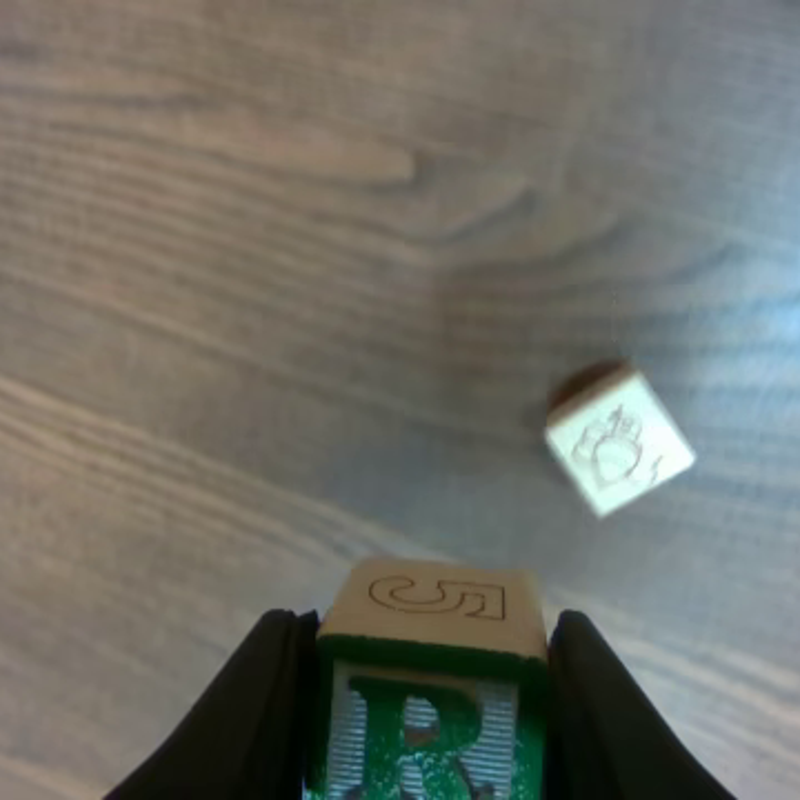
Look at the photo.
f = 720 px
Query: If both were identical tools, which would look smaller to this wrist camera, the pale wooden cube at [618, 445] or the bee cube at [432, 643]?
Result: The pale wooden cube
Query: When the bee cube at [432, 643] and the pale wooden cube at [618, 445] are slid together sideways, which edge of the pale wooden cube at [618, 445] makes contact, left or right?
Result: Left
Query: Which way, left or right in the camera's view, would the pale wooden cube at [618, 445] move if kicked on the side turned toward the bee cube at [432, 643]?
Result: Right
Query: In OpenGL-style texture coordinates with v = 0 at the bottom of the image, which has the greater v, the bee cube at [432, 643] or the pale wooden cube at [618, 445]?
Result: The pale wooden cube
Query: If a second camera were placed far out along the first camera's view direction, facing back at it, which object would it see as more distant, the pale wooden cube at [618, 445] or the bee cube at [432, 643]?
Result: The bee cube
